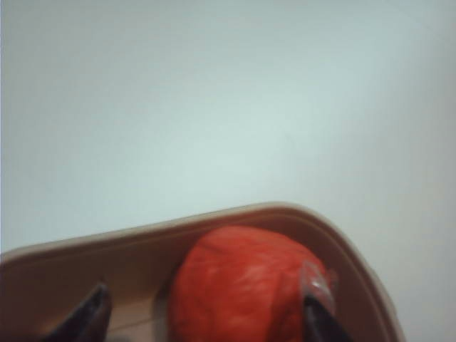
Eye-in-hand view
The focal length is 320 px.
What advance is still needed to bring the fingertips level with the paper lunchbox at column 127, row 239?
Roughly 50mm ahead of the tips.
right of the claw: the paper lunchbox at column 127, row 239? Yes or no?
no
